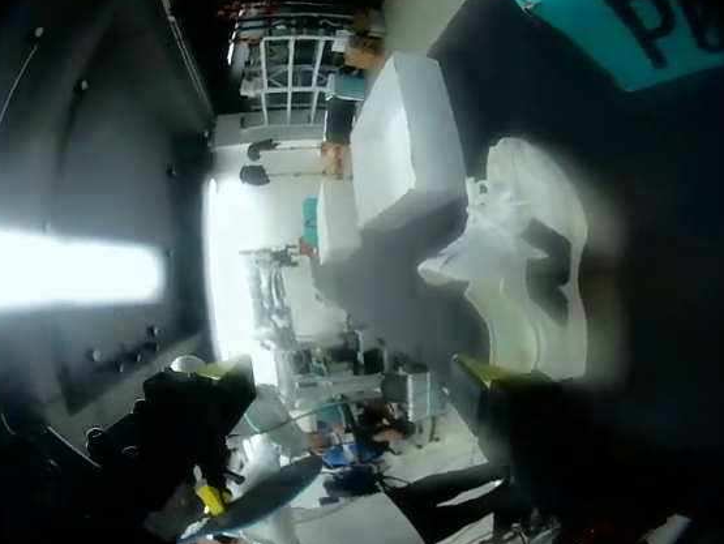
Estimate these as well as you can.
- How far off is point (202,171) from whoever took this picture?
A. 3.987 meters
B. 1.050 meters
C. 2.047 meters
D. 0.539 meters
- A.
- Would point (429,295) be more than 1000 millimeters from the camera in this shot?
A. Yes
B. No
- B.
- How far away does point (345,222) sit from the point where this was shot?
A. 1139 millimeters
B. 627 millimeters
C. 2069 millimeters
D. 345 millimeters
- A.
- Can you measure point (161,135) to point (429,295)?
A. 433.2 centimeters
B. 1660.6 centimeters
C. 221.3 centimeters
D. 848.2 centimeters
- A.
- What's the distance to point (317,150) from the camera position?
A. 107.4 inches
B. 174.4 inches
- B.
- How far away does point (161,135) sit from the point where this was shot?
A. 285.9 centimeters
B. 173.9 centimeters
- A.
